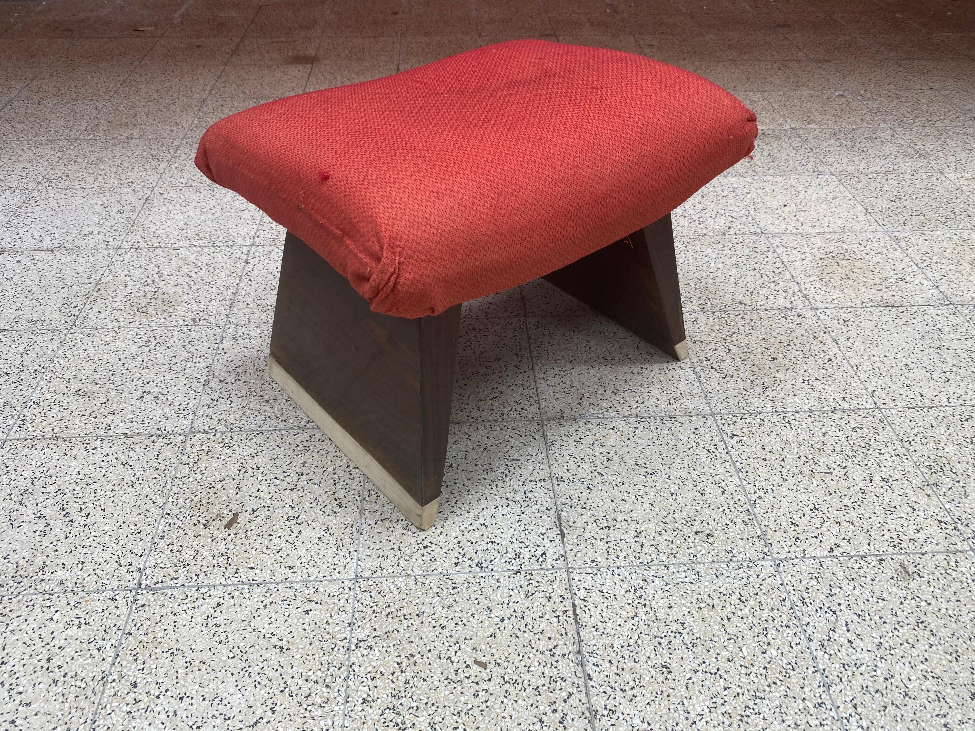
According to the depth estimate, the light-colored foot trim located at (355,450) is 116.9 cm from the camera.
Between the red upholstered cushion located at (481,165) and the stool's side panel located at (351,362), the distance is 28.6 cm.
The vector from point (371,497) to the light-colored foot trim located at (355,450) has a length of 5.8 cm.
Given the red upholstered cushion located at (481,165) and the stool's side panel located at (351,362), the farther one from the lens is the stool's side panel.
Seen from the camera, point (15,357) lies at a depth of 133.5 cm.
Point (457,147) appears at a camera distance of 96.7 cm.
